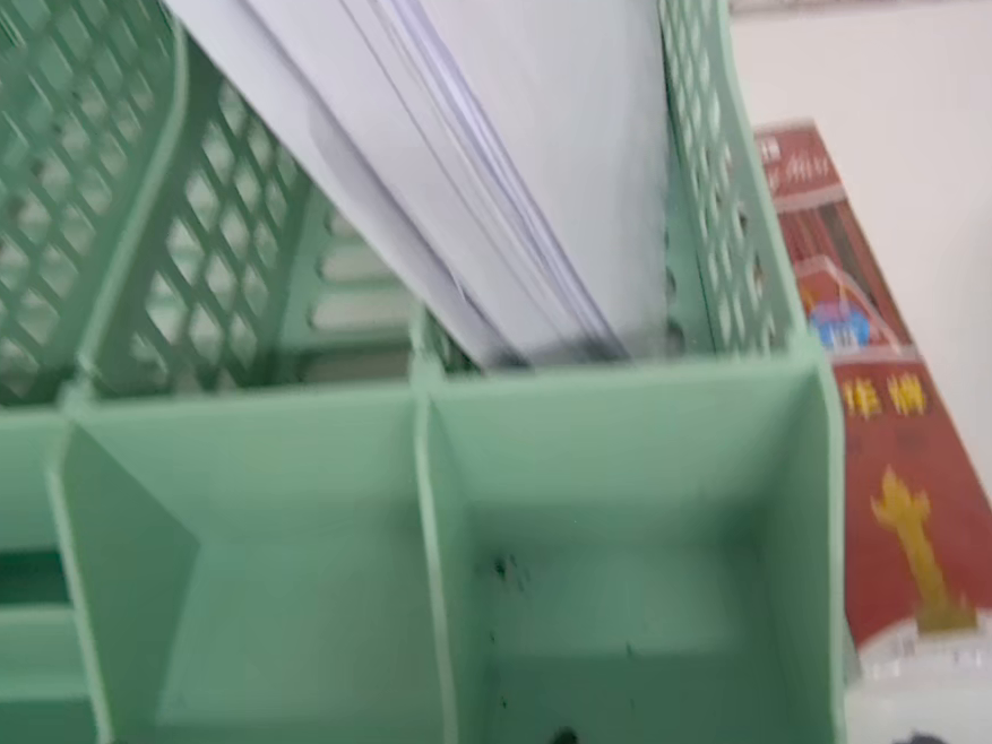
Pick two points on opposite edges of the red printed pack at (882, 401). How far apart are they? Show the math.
Real size ≈ 19.1 cm
Endpoints: (802, 124), (959, 666)
Size in pixels = √((959 − 802)² + (666 − 124)²) = 564 px
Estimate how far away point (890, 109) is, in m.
0.329
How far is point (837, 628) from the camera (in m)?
0.156
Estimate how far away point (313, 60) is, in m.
0.142
